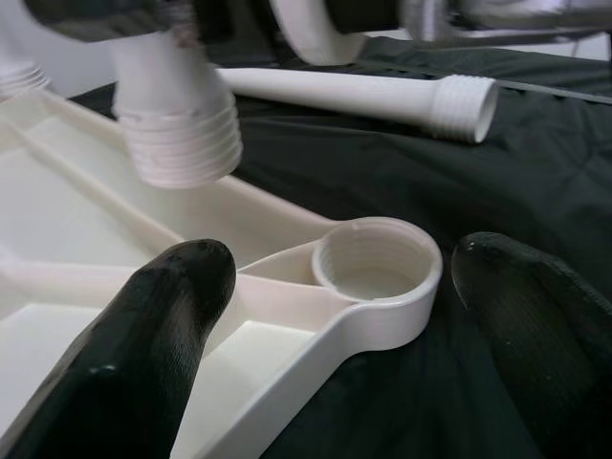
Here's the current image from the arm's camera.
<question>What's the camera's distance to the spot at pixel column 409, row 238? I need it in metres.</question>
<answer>It's about 0.169 metres away.</answer>
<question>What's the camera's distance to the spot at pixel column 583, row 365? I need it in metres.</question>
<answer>It's about 0.060 metres away.</answer>
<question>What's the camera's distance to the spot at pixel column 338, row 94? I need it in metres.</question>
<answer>It's about 0.322 metres away.</answer>
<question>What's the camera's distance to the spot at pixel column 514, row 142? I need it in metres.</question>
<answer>It's about 0.286 metres away.</answer>
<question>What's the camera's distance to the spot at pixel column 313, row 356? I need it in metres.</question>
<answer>It's about 0.139 metres away.</answer>
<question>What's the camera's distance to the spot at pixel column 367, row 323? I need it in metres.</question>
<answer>It's about 0.147 metres away.</answer>
